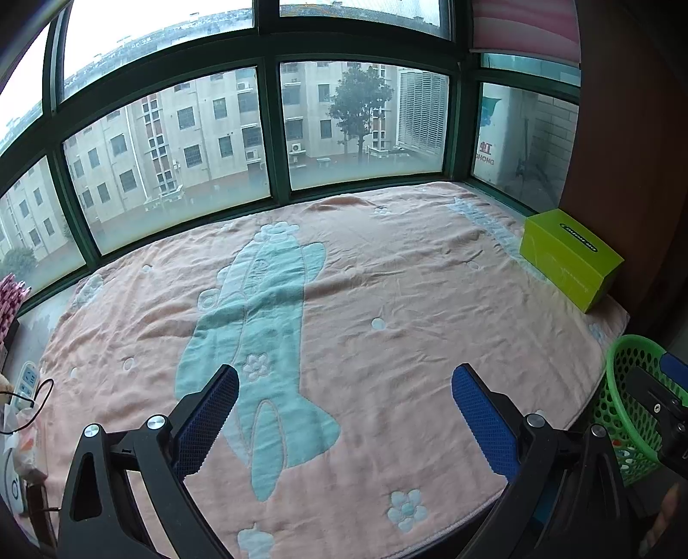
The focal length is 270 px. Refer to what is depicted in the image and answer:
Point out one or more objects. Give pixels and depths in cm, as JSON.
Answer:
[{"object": "pink blanket", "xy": [387, 301], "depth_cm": 38.5}, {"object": "lime-green box", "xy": [568, 258], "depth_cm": 34.5}]

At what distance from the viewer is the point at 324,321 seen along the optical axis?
0.362 meters

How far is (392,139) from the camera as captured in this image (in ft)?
2.345

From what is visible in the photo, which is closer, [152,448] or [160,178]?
[152,448]

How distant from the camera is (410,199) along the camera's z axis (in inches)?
26.74

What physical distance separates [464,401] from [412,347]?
8.96 inches

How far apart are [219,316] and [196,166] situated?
447 mm

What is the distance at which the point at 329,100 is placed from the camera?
567 millimetres

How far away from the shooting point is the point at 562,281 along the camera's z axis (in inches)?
14.63

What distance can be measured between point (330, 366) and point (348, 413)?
66 millimetres

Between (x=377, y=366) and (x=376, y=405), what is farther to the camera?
(x=377, y=366)

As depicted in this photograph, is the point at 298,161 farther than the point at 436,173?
No

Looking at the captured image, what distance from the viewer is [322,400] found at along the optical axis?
0.891 feet

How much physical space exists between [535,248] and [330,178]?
57.6 centimetres

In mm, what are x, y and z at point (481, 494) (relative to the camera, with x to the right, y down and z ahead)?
(134, 195, 173)

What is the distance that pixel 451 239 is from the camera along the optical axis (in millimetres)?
512

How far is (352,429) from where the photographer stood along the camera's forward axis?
24.5cm

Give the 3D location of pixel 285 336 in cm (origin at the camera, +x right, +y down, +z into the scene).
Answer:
(-7.6, 5.7, 34.3)
